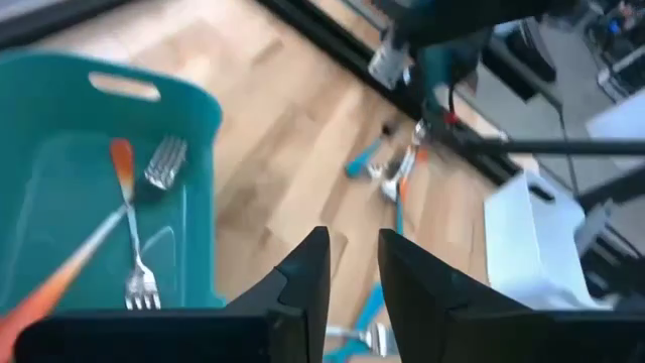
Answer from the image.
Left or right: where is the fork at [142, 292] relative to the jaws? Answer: Left.
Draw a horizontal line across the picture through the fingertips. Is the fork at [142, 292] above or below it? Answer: Below.
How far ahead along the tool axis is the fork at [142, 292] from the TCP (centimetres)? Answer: 10.5 centimetres.
